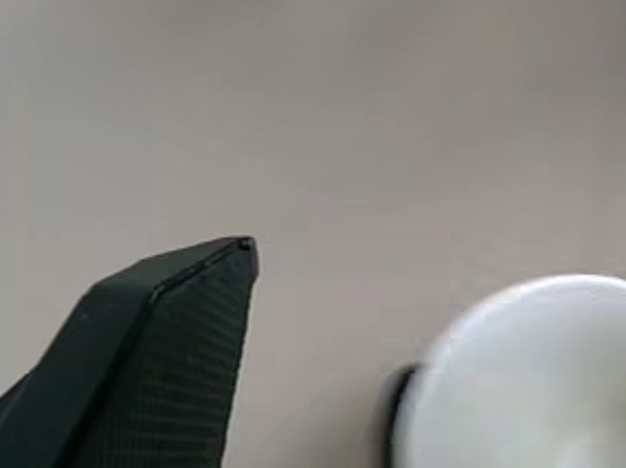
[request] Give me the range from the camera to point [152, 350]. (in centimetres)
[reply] 7.5
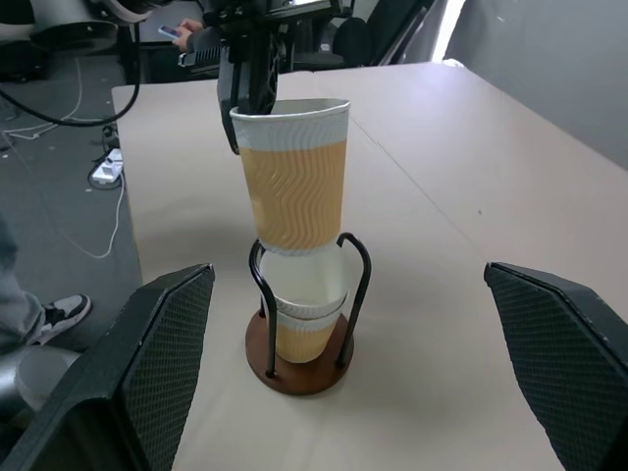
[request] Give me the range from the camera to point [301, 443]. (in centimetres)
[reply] 30.8
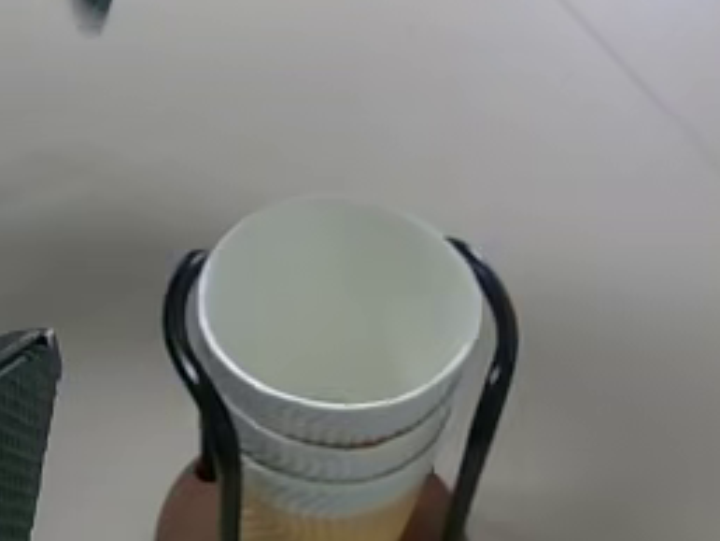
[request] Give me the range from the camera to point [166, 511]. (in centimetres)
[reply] 36.7
